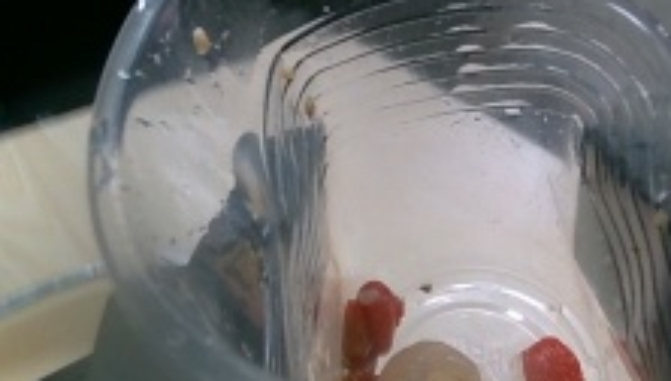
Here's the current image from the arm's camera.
closer: the spot at pixel <28, 309> or the spot at pixel <28, 219>: the spot at pixel <28, 309>
lens-to-spot at pixel <49, 276> distance: 41.5 cm
the spot at pixel <46, 225> distance to camera: 44.8 cm
the spot at pixel <1, 282> observed depth: 41.1 cm
